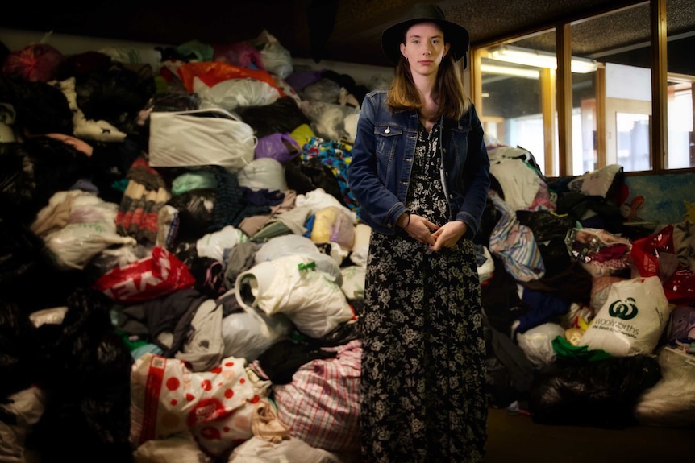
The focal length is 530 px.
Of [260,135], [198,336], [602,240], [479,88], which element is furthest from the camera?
[479,88]

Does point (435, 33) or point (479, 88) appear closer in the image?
point (435, 33)

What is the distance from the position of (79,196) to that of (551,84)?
3.83 metres

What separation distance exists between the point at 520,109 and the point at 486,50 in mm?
658

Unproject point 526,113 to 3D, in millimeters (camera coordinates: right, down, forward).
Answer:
(1661, -1090, 4875)

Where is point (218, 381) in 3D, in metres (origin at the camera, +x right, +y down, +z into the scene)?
(-0.58, 0.67, 2.36)

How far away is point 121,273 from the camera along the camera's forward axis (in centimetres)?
266

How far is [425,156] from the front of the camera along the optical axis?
180cm

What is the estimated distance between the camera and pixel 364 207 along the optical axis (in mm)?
1771

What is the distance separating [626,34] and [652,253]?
1.92 meters

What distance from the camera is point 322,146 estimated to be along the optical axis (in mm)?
3826

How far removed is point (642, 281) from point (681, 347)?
1.21 feet

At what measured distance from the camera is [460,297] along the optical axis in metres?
1.82

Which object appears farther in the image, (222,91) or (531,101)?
(531,101)

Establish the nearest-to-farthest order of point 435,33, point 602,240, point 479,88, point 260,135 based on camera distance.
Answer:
point 435,33
point 602,240
point 260,135
point 479,88

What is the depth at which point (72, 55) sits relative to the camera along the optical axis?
3490mm

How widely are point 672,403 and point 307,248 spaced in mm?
1967

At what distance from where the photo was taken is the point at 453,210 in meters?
1.81

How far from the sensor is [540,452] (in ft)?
7.89

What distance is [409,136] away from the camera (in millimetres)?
1780

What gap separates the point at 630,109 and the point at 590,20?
0.72 metres

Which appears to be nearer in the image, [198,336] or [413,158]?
[413,158]

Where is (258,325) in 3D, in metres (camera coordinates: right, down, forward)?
(-0.44, 0.46, 2.58)
